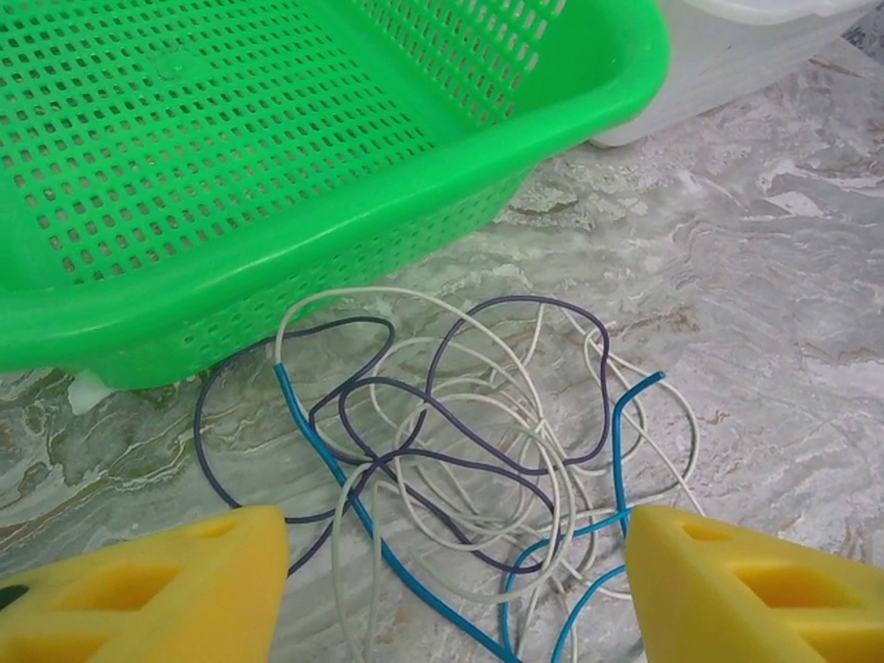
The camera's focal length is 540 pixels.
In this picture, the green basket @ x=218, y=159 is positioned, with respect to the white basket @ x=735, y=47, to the left.
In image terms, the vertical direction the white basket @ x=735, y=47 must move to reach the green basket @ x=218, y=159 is down.
